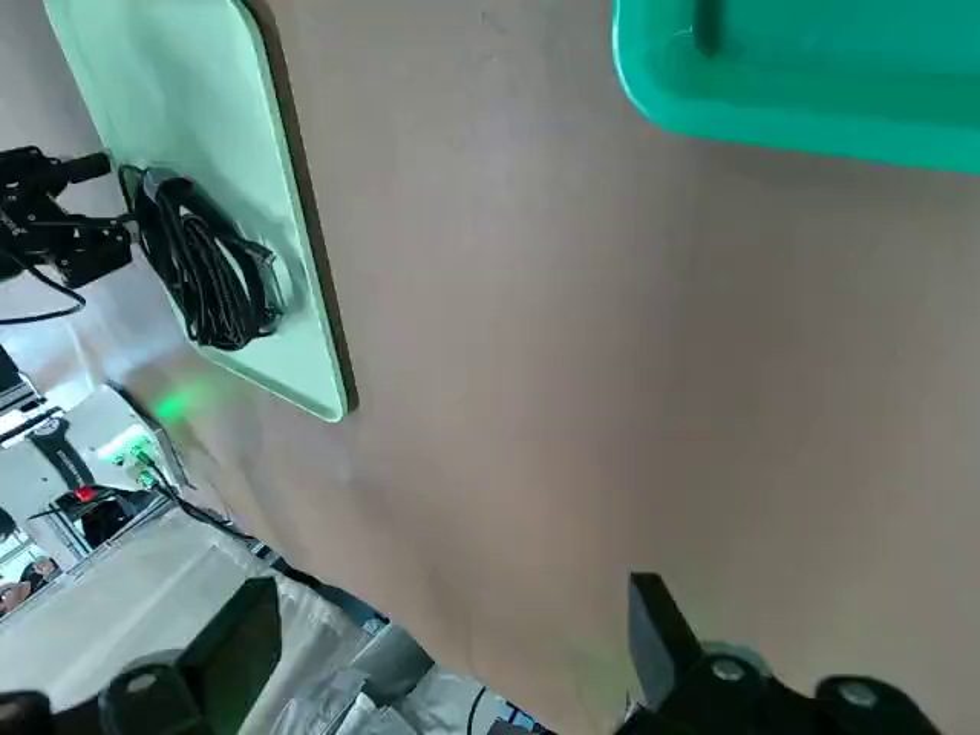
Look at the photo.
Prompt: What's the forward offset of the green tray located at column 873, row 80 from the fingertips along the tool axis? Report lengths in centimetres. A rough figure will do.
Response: 8 centimetres

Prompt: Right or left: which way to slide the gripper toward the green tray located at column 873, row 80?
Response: right

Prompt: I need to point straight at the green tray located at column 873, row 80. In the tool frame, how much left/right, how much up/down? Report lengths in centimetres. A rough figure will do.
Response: right by 15 centimetres; up by 15 centimetres

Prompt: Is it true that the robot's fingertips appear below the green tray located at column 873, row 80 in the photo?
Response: yes

